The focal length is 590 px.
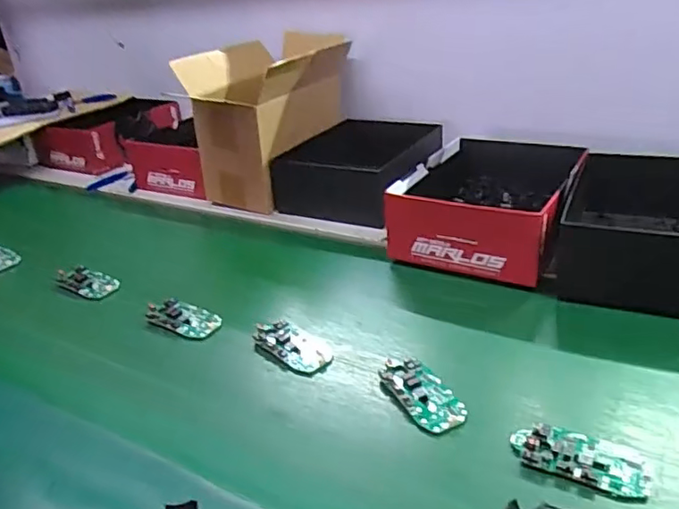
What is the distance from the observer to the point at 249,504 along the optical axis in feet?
1.405

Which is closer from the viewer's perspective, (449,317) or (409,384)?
(409,384)

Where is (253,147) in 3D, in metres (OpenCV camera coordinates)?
(-0.122, -0.151, 0.830)

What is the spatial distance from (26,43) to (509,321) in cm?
127.1

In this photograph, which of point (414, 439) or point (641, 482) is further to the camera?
point (414, 439)

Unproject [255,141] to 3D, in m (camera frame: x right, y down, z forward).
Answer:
(-0.119, -0.159, 0.825)

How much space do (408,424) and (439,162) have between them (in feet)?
1.373

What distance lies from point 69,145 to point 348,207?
1.901 ft

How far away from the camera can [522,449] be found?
45.3 cm

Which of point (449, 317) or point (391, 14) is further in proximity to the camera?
point (391, 14)

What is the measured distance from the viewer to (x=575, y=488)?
426mm

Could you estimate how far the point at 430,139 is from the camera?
3.031 ft

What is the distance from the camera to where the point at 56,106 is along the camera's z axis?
1167 millimetres

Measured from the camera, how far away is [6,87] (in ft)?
4.841

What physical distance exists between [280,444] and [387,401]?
101 millimetres

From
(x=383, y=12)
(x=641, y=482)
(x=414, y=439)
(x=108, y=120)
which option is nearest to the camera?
(x=641, y=482)

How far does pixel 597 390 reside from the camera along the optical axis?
50.4 cm

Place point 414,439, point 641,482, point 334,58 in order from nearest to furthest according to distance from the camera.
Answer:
point 641,482, point 414,439, point 334,58

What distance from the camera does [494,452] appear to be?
459mm

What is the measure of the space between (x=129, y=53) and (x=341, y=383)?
0.993m

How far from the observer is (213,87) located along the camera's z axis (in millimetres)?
896

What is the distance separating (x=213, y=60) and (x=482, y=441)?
27.63 inches

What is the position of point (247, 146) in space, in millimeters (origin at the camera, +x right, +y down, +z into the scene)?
(-131, -154, 831)
